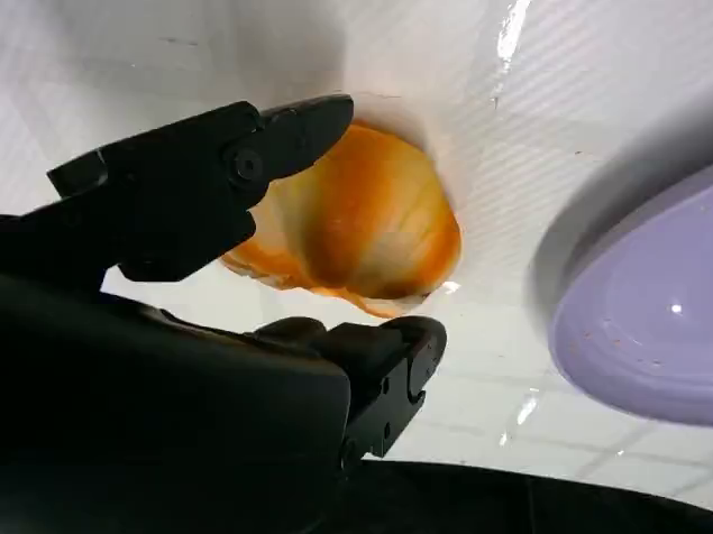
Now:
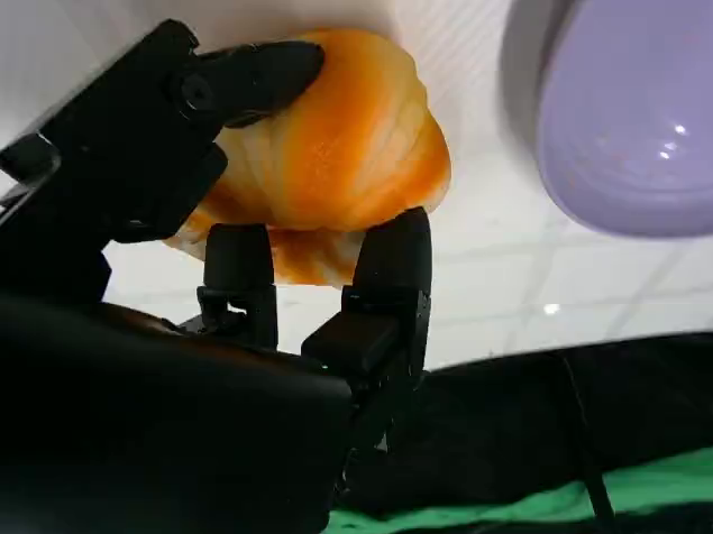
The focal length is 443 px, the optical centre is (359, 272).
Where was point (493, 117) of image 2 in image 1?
[522, 281]
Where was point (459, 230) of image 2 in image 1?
[468, 354]
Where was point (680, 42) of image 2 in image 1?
[681, 272]
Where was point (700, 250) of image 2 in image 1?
[673, 427]
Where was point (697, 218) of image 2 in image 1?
[673, 405]
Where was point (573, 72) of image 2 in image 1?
[593, 273]
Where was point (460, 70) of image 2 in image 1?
[506, 243]
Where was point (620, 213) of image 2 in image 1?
[608, 383]
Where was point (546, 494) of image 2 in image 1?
out of view
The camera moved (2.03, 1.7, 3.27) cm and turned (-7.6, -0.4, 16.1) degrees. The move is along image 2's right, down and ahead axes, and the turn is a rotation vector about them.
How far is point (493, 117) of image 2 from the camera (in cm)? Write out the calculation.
Same point in image 1: (522, 281)
Lens distortion: small
With the camera's turn undone = (522, 281) rotated by (7.6, 0.4, -16.1) degrees = (515, 176)
Shift in y = 176 - 117 = 59 px
Pixels from centre = 176 - 272 = -96 px
Depth = (focal length * move down - pixels from centre * move ahead) / shift = (443 * 1.7 - (-96) * 3.27) / 59 = (753.1 - (-313.92)) / 59 = 1067.02 / 59 = 18.1 cm
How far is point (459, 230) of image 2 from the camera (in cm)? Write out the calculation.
Same point in image 1: (468, 354)
Lens distortion: small
With the camera's turn undone = (468, 354) rotated by (7.6, 0.4, -16.1) degrees = (480, 262)
Shift in y = 262 - 230 = 32 px
Pixels from centre = 262 - 272 = -10 px
Depth = (focal length * move down - pixels from centre * move ahead) / shift = (443 * 1.7 - (-10) * 3.27) / 32 = (753.1 - (-32.7)) / 32 = 785.8 / 32 = 24.6 cm
